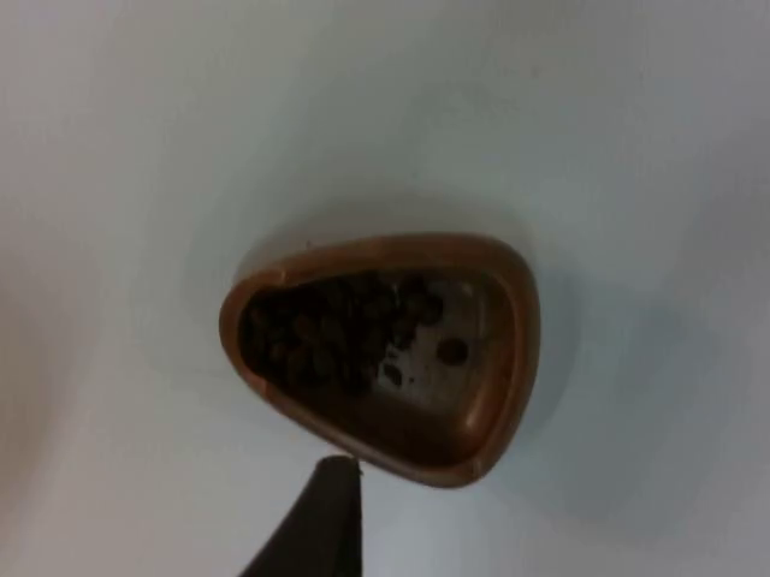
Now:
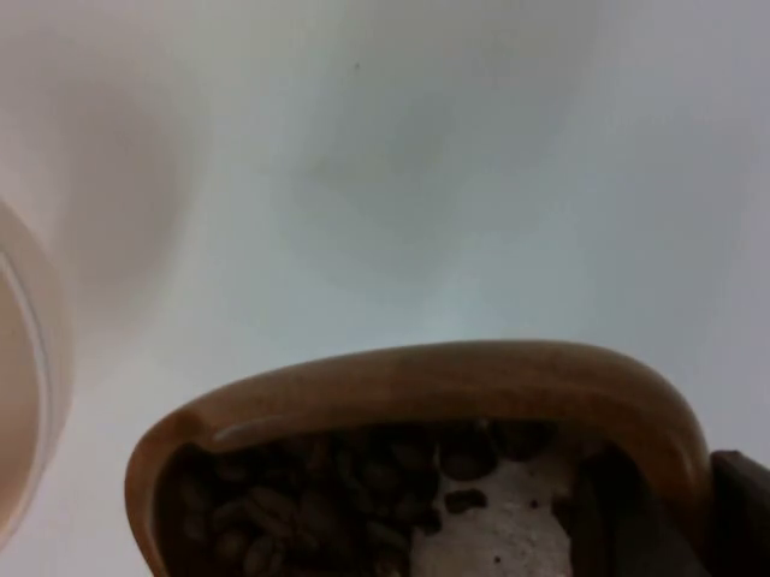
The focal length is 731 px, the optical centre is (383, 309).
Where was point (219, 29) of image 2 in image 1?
[99, 188]
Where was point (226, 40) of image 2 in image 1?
[109, 203]
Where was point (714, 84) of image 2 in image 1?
[751, 301]
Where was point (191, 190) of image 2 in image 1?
[53, 397]
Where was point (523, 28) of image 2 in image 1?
[510, 214]
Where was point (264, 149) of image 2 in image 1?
[156, 348]
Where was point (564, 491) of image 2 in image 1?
moved
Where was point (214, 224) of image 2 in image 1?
[83, 442]
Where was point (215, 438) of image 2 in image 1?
moved
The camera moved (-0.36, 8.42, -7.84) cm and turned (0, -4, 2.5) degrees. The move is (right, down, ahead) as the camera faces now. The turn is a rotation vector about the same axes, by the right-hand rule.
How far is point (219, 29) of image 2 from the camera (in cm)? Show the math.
Same point in image 1: (99, 188)
Lens distortion: small
With the camera's turn undone = (99, 188) rotated by (0, 4, -2.5) degrees = (151, 202)
Parallax in y = 202 - 29 = 173 px
Pixels from centre = 202 - 309 = -107 px
Depth = (focal length · move down - pixels from centre · move ahead) / parallax = (731 · 8.42 - (-107) · (-7.84)) / 173 = (6155.02 - 838.88) / 173 = 5316.14 / 173 = 30.7 cm
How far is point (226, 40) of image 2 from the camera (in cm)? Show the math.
Same point in image 1: (109, 203)
Lens distortion: small
With the camera's turn undone = (109, 203) rotated by (0, 4, -2.5) degrees = (162, 216)
Parallax in y = 216 - 40 = 176 px
Pixels from centre = 216 - 309 = -93 px
Depth = (focal length · move down - pixels from centre · move ahead) / parallax = (731 · 8.42 - (-93) · (-7.84)) / 176 = (6155.02 - 729.12) / 176 = 5425.9 / 176 = 30.8 cm
